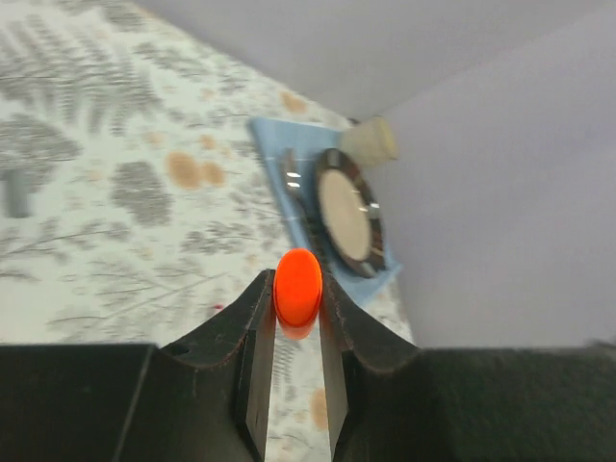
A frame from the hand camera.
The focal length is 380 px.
Prompt: the surface at (354, 320) further than 4 cm from cam
Response: yep

Prompt: Please verify whether the lens is less than 70 cm from the surface at (173, 105).
Response: yep

Prompt: I'd like to know which is nearer the camera: the surface at (111, 321) or the surface at (301, 64).
Response: the surface at (111, 321)

Prompt: Range to the surface at (410, 57)?
Response: 65.2 cm

Prompt: Can you tell how far the surface at (582, 152) is from the camera?
Response: 64.7 cm

Prompt: What's the distance between the surface at (173, 105) and the surface at (354, 320)?
Response: 36.4 cm

Prompt: Tell me how far into the scene the surface at (532, 255) sits, measured from the camera.
Response: 68.6 cm

